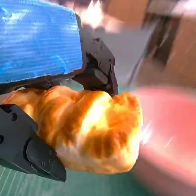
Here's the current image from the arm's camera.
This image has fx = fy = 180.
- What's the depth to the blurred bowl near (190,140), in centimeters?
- About 31.0 centimeters.
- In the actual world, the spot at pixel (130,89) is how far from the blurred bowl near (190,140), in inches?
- 9.4 inches
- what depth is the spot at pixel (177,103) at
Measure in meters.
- 0.344 meters or so.
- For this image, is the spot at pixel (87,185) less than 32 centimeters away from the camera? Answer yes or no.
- yes
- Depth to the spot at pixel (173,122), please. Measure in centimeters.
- About 33.5 centimeters.
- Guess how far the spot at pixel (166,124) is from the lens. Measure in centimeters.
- Approximately 33.5 centimeters.
